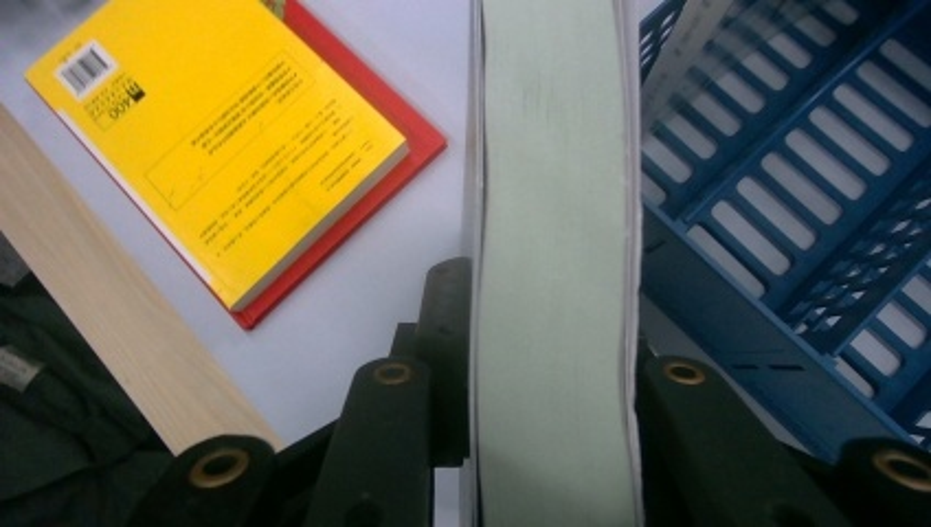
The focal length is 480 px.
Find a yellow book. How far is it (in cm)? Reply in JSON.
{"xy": [244, 146], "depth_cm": 29.4}
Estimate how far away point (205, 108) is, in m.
0.300
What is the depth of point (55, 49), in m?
0.314
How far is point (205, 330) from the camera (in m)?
0.307
